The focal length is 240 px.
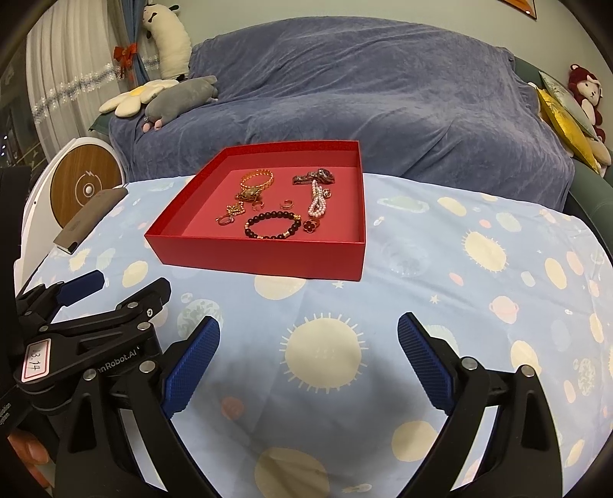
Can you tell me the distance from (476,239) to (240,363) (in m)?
0.299

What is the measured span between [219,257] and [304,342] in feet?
0.387

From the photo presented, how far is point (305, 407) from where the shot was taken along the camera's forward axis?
0.145 meters

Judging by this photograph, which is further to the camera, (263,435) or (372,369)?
(372,369)

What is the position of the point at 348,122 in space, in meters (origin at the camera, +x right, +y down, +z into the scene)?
(0.135, -0.411, 0.678)

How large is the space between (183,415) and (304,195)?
303 mm

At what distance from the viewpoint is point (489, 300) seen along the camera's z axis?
18.4 cm

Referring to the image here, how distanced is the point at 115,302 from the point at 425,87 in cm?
126.7

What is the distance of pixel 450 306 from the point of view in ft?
0.615

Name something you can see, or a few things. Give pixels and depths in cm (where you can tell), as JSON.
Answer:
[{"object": "pearl strand", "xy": [317, 202]}, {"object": "gold bracelet", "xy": [256, 177]}, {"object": "black bead bracelet", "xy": [272, 225]}, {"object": "red open box", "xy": [253, 261], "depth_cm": 22.2}, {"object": "cloth", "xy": [479, 268], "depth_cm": 21.3}, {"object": "dark watch", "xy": [315, 177], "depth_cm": 34.4}]

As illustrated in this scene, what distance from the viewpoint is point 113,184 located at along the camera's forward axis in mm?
875

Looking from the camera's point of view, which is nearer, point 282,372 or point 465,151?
point 282,372

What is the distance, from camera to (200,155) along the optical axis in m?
0.840

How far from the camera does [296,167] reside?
0.393 meters

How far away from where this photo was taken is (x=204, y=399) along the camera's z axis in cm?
14.8

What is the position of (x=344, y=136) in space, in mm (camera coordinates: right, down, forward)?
(121, -365, 700)

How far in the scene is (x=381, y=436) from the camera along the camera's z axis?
0.398ft

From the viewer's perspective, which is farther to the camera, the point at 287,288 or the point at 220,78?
the point at 220,78
